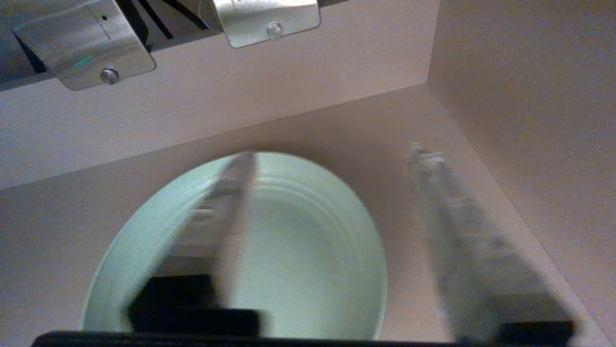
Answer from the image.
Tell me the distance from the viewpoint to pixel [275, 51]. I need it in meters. 0.281 m
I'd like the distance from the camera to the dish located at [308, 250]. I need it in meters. 0.231 m
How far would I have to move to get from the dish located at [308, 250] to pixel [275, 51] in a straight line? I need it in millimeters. 177 mm
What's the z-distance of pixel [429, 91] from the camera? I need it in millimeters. 313 mm
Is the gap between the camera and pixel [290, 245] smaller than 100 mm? no
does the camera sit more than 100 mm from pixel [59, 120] yes
